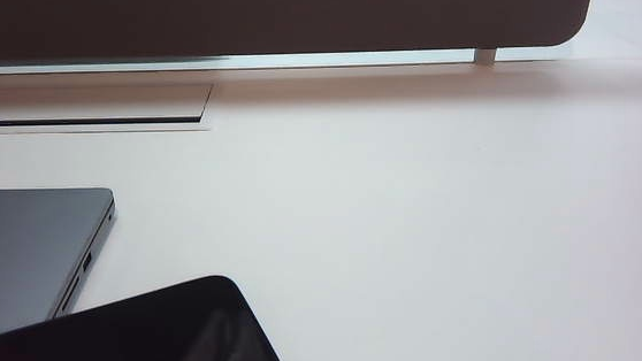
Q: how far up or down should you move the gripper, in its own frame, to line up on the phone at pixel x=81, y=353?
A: Down: 143 millimeters
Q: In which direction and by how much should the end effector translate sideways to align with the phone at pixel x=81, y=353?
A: Left: 90 millimeters
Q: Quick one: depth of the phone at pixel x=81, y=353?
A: Approx. 255 millimeters
